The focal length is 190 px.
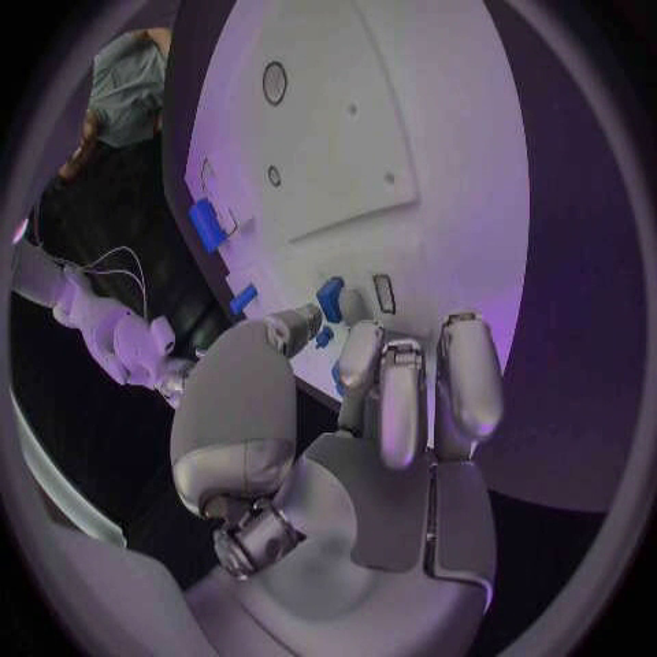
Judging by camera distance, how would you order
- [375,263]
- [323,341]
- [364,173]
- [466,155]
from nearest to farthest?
1. [466,155]
2. [364,173]
3. [375,263]
4. [323,341]

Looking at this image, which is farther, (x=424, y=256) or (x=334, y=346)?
(x=334, y=346)

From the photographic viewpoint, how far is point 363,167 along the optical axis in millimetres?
77

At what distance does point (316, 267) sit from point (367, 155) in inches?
3.27

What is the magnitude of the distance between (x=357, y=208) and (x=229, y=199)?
13.1cm

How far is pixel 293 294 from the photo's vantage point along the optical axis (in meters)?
0.197

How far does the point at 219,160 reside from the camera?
0.424ft

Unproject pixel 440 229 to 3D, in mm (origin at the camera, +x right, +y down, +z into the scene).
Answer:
(53, -39, 77)

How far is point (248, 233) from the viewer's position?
0.193 metres

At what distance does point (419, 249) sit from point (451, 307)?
0.110 feet

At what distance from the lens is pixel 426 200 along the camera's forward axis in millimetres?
74

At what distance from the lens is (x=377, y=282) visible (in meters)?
0.114

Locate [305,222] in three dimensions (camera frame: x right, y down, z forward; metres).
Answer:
(-0.017, -0.059, 0.121)

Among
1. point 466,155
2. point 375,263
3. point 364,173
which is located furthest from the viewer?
point 375,263

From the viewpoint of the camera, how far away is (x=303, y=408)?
2.647 ft

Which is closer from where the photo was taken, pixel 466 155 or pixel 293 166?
pixel 466 155

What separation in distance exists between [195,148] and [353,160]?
23.7cm

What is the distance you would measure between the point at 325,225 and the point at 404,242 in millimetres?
50

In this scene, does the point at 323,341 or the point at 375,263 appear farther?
the point at 323,341

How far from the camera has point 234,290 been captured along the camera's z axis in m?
0.313

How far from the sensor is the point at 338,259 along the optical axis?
0.124 metres

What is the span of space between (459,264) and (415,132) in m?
0.055

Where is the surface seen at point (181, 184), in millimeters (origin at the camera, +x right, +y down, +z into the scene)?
(-297, -232, 258)
